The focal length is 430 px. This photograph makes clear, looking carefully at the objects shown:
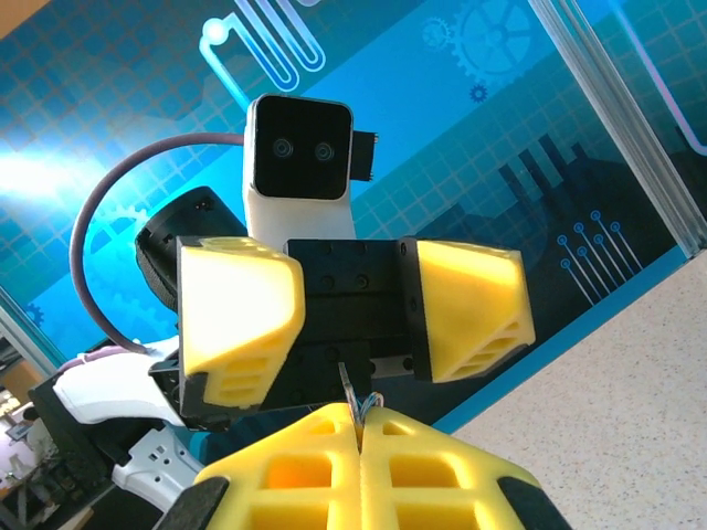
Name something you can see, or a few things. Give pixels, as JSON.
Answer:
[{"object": "key", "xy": [354, 401]}]

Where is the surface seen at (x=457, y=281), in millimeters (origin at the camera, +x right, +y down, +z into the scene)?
(35, 4, 147)

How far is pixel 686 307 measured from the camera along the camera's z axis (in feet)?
2.013

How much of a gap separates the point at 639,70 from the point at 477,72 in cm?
24.5

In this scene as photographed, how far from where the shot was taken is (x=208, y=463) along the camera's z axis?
77.8 cm

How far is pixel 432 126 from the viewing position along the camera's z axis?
2.401 ft

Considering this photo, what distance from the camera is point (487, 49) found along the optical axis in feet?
2.366

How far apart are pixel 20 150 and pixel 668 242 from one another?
1.120 m

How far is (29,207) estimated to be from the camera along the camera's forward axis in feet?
2.284

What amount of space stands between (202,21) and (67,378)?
1.873 feet

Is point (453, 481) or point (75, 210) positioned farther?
point (75, 210)

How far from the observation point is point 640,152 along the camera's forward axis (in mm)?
734

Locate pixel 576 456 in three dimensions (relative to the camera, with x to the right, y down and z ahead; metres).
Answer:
(0.267, 0.226, 0.517)

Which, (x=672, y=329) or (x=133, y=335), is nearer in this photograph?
(x=672, y=329)

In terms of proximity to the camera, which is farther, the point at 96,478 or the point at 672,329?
the point at 672,329

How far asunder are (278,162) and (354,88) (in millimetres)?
592

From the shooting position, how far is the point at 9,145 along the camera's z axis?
68.3 cm

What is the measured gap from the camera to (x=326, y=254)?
181mm
